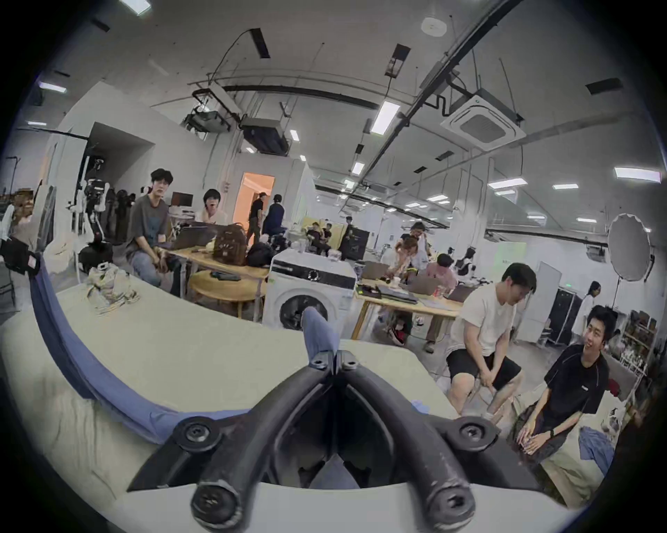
- Depth check: which is nearer the camera, the surface at [499, 306] or the surface at [206, 354]? Reply in plain English.
- The surface at [206, 354], I think.
- The surface at [425, 188] is how far from the camera? Reply in plain English.
- Depth: 7.36 metres.
- is the camera less than 10 metres away from the surface at [180, 177]
- yes
- The surface at [294, 178] or the surface at [456, 313]: which one is nearer the camera? Reply in plain English.
- The surface at [456, 313], it seems.
- What's the z-distance of the surface at [208, 204] from the camera? Reply in plain English.
- Approximately 1.90 metres.
- From the surface at [425, 188], how far is the surface at [208, 204]? Reply in plain English.
- My estimate is 8.04 metres.
